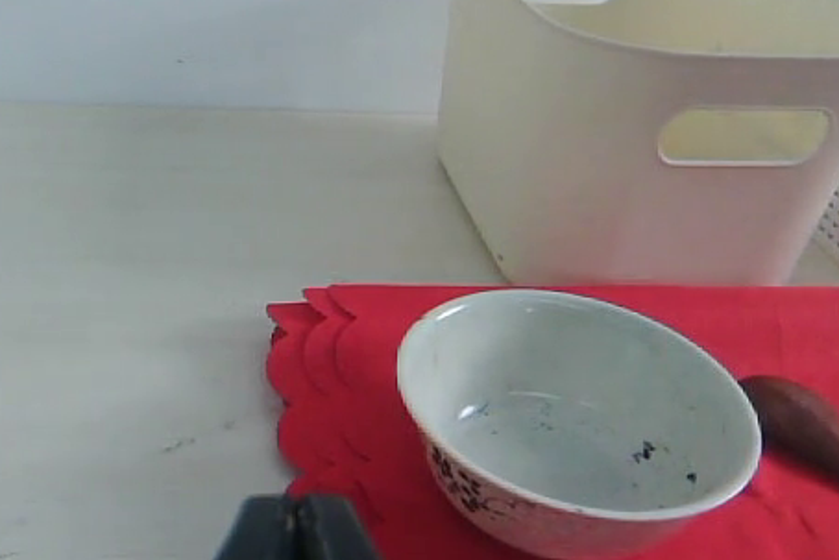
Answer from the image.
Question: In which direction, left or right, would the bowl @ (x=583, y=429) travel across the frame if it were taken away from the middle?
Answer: right

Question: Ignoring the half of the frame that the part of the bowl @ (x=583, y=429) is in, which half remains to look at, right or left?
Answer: left

